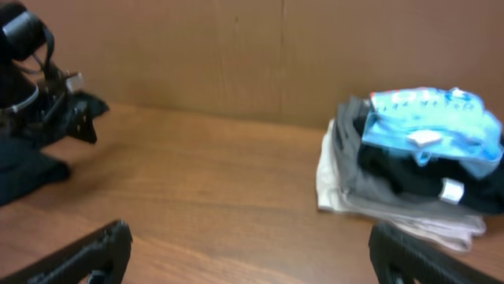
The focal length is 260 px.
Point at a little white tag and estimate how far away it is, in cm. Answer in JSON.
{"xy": [452, 193], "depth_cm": 39.8}
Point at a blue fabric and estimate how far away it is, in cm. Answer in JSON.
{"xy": [449, 113], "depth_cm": 40.1}
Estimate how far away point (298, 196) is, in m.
0.51
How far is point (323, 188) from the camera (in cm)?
49.8
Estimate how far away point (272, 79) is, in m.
0.63
